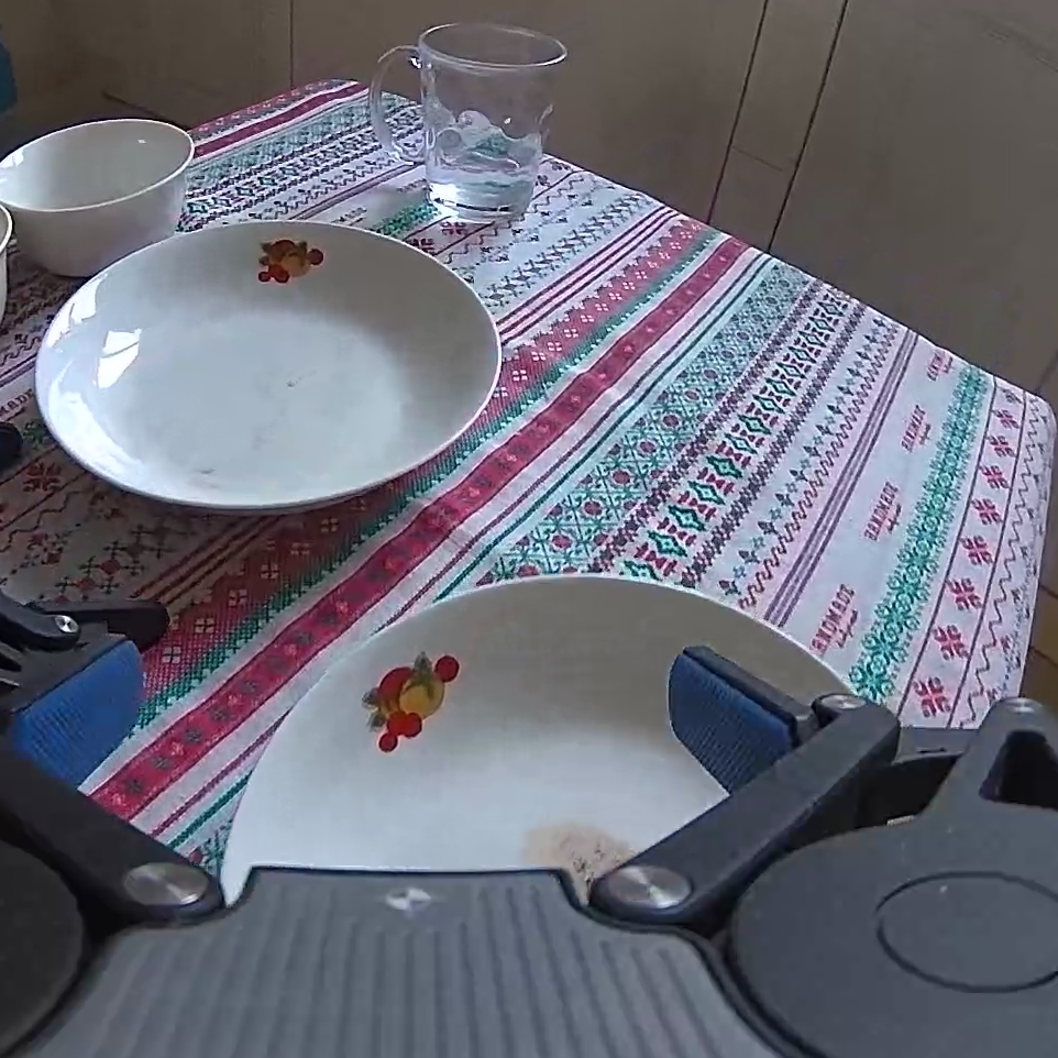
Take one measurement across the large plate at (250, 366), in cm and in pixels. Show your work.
Real size ≈ 17.9 cm
Edge pixels: (36, 366), (497, 366)
Apparent size = 497 − 36 = 461 px
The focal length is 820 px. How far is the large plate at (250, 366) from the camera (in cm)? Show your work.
Depth = focal length × real size / apparent size = 820 × 17.9 / 461 = 31.8 cm
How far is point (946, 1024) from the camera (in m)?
0.04
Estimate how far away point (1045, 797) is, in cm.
6.4
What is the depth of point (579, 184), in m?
0.49
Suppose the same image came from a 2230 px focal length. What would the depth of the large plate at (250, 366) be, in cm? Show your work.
Depth = focal length × real size / apparent size = 2230 × 17.9 / 461 = 86.6 cm
